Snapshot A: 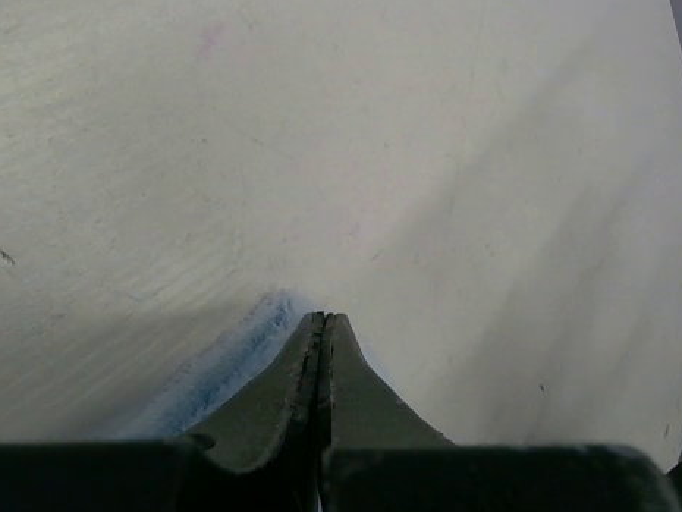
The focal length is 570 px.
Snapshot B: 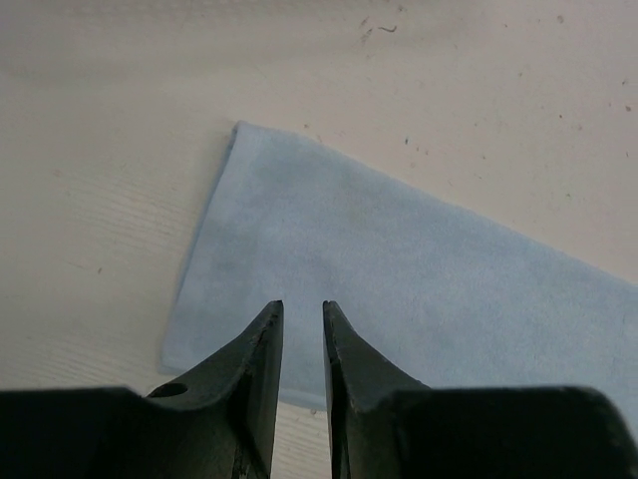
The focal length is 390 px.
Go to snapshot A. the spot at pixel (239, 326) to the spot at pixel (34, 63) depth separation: 3 cm
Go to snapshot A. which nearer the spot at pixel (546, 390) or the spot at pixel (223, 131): the spot at pixel (223, 131)
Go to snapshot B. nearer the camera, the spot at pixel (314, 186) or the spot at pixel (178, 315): the spot at pixel (178, 315)
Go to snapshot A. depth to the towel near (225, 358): 15 cm
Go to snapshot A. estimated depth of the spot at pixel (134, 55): 14 cm
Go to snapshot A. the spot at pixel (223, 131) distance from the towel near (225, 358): 6 cm
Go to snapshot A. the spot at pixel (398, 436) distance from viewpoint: 8 cm
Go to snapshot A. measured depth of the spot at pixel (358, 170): 18 cm
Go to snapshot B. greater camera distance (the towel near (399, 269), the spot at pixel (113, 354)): the towel near (399, 269)
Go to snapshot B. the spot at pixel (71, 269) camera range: 22 cm
